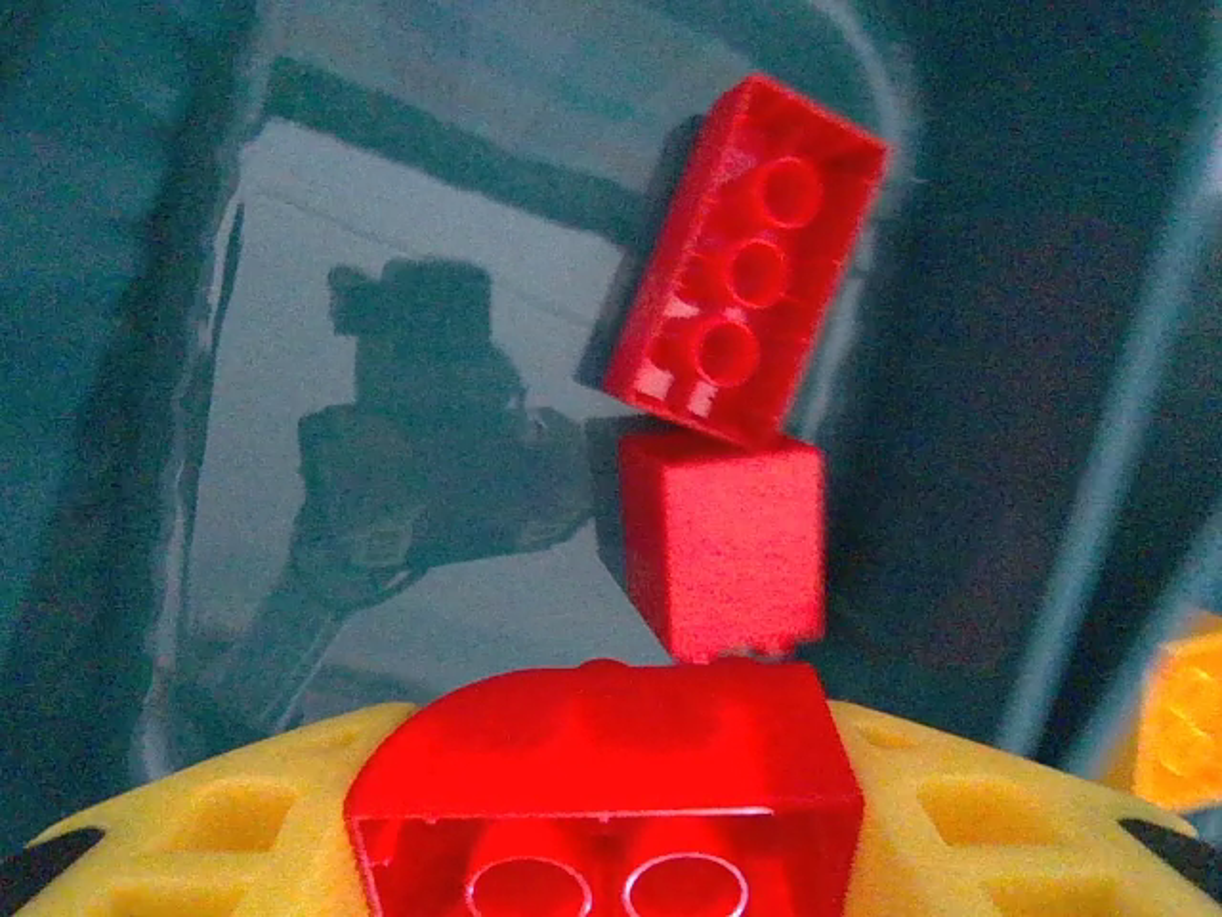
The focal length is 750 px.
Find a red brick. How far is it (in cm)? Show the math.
Position in the image: (602, 784)
Edge pixels: (352, 788), (860, 788)
Size in the image = 860 - 352 = 508 px
Physical size ≈ 4.5 cm
Distance from the camera = focal length × physical size / size in the image = 750 × 4.5 / 508 = 6.6 cm
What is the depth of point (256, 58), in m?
0.131
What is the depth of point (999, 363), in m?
0.137
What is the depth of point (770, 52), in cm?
15.2
